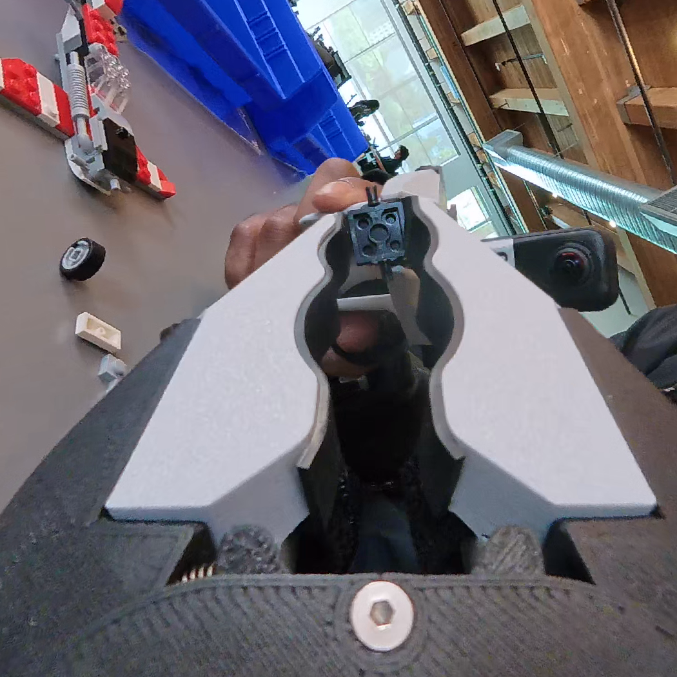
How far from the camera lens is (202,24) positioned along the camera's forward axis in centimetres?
38.8

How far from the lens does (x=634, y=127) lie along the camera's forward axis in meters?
4.480

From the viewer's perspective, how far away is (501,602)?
0.054 metres

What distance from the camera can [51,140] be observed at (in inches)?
8.56

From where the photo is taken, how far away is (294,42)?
0.530 meters

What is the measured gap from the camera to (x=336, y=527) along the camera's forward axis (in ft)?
0.935

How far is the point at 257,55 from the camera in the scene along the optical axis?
52.8 centimetres

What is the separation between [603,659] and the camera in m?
0.050
